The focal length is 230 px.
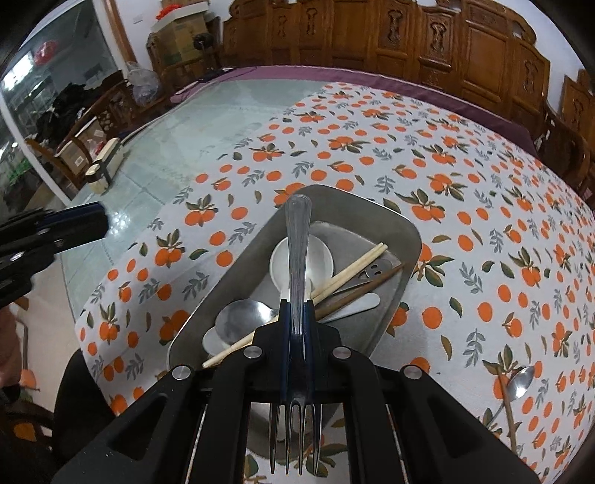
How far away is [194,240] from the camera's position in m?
0.264

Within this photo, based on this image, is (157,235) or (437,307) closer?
(437,307)

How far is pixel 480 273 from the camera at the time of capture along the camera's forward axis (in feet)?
0.617

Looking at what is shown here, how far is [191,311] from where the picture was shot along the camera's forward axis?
21.5 cm

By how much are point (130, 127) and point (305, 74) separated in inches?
42.19

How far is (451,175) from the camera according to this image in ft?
0.873

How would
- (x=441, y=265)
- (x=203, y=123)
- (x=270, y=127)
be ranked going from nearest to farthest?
(x=441, y=265), (x=270, y=127), (x=203, y=123)

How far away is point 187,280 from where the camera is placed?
23.5 cm

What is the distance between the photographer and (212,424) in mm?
45

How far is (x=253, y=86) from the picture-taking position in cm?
57.3

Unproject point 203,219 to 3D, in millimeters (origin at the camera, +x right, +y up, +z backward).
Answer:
(-120, 42, -280)

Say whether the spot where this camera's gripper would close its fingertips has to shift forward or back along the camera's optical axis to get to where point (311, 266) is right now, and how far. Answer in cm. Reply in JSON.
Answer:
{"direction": "forward", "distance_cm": 6.9}

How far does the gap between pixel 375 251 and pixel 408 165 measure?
17.0cm

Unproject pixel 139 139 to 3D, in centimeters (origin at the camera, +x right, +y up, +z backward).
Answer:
(-49.2, 35.1, -53.1)

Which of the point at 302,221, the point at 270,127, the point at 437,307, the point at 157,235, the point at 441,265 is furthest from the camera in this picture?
the point at 270,127

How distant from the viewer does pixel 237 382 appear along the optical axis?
6.3cm

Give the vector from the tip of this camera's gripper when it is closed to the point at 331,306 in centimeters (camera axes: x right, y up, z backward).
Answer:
(2.9, -1.0, -6.1)

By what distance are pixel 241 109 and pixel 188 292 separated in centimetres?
46.2

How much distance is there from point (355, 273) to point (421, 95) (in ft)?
3.038

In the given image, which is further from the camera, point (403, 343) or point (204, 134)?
point (204, 134)

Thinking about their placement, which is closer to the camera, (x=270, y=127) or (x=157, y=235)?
(x=157, y=235)

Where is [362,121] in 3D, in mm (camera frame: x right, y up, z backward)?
(123, 240, -362)

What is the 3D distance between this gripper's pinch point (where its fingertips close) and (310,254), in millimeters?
80

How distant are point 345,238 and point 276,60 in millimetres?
1510

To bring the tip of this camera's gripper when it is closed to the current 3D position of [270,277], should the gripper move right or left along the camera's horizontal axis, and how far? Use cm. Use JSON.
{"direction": "left", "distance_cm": 2.6}

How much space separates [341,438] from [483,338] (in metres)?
0.160

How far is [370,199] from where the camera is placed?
0.257 m
